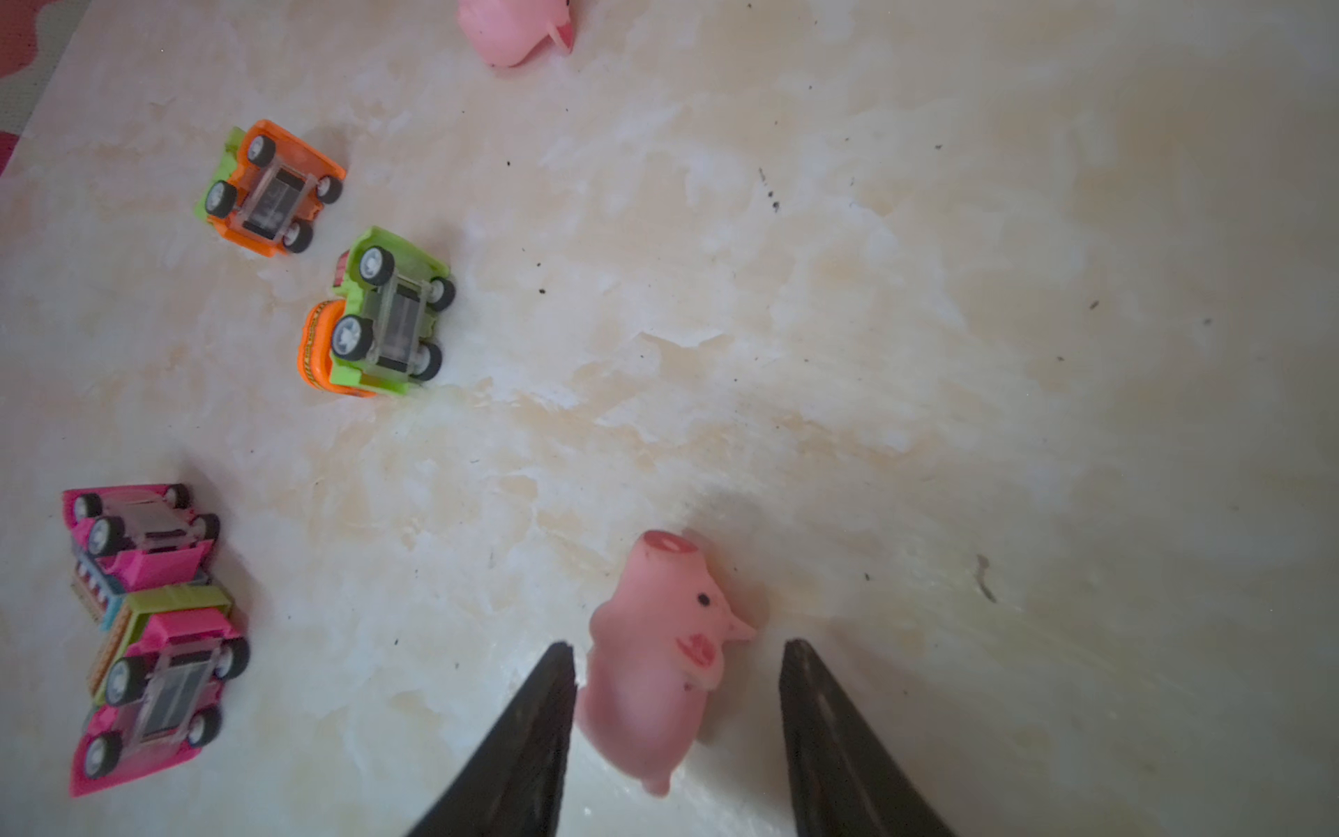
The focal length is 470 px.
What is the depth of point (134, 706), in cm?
14.7
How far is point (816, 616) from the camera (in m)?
0.113
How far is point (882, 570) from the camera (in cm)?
11.0
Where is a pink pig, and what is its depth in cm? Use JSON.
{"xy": [652, 673], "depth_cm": 9.3}
